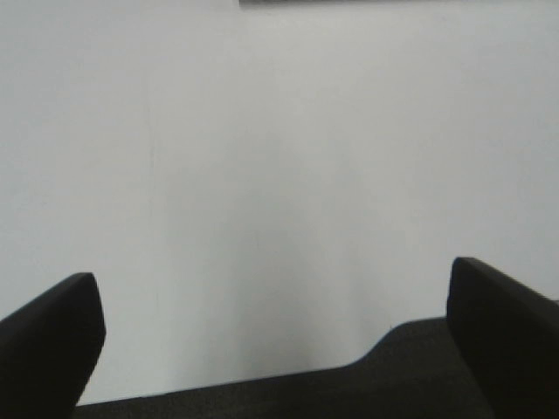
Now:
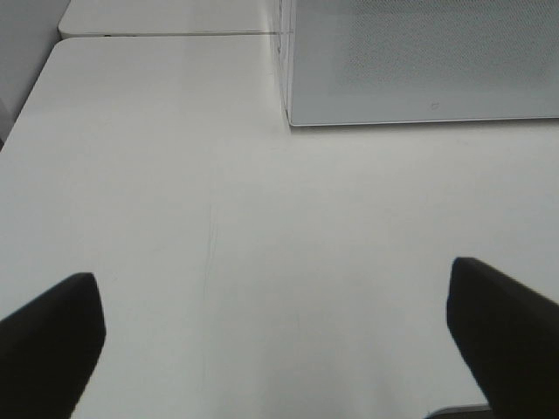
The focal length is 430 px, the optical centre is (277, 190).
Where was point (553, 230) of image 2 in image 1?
[528, 121]
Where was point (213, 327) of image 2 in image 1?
[158, 252]
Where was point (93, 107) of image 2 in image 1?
out of view
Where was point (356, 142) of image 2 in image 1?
[317, 17]
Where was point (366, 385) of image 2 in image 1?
[325, 302]
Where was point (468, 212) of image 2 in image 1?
[440, 103]
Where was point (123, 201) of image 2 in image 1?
[33, 102]
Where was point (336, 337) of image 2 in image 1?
[294, 254]
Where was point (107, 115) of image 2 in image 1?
out of view
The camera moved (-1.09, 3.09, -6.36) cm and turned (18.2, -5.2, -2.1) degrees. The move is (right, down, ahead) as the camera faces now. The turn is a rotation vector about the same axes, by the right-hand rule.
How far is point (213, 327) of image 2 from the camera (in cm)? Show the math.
Match in image 1: (158, 252)
Lens distortion: small
Corrected for the turn = (158, 252) rotated by (-18.2, 5.2, 2.1) degrees = (185, 396)
Disparity in y = 396 - 327 = 69 px
Pixels from centre = 396 - 190 = 206 px
Depth = (focal length * move down - pixels from centre * move ahead) / disparity = (430 * 3.09 - 206 * (-6.36)) / 69 = (1328.7 - (-1310.16)) / 69 = 2638.86 / 69 = 38.2 cm
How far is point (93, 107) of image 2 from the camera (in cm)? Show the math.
Match in image 1: out of view, so can't triangulate
Depth by eye: about 58.7 cm
